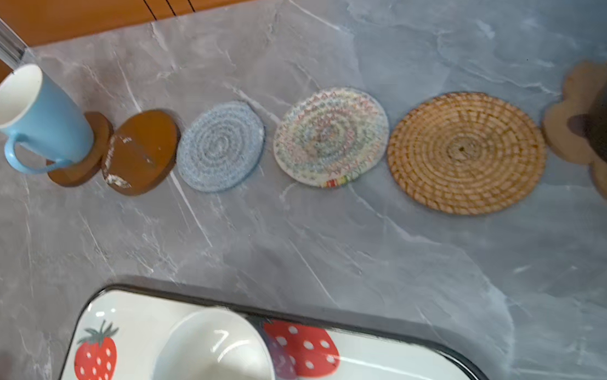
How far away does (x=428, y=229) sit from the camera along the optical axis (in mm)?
329

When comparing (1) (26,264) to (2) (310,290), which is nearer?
(2) (310,290)

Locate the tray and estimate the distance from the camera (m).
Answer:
(425, 367), 0.277 m

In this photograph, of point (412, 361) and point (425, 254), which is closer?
point (412, 361)

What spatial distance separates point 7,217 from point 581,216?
612 millimetres

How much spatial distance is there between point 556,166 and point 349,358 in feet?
0.67

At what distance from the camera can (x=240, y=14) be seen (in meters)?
0.49

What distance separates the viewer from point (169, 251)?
36.5 cm

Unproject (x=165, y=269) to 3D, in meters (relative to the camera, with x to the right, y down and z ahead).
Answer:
(-0.141, 0.076, 0.357)

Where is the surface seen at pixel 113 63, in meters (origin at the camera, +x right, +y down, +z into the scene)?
(-0.290, -0.183, 0.520)

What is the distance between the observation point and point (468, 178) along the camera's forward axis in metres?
0.34

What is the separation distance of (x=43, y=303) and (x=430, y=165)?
0.42 meters

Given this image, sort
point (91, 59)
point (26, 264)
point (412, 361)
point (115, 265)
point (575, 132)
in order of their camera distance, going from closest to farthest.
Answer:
point (412, 361), point (575, 132), point (115, 265), point (26, 264), point (91, 59)

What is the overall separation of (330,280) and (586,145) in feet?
0.67

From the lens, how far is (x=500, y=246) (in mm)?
314

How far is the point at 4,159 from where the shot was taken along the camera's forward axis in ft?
1.61

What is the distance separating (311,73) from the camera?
424 millimetres

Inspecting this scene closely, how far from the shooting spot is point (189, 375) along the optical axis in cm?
26.1
